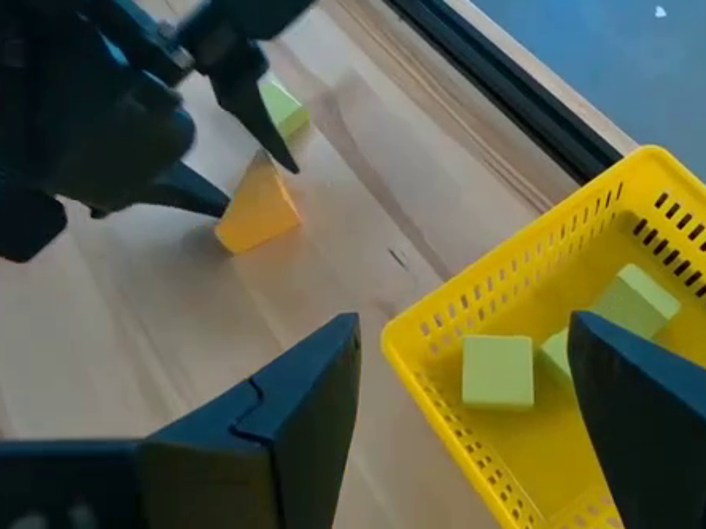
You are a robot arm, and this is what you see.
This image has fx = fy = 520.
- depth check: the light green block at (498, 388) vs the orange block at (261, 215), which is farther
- the orange block
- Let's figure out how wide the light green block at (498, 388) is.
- 29 millimetres
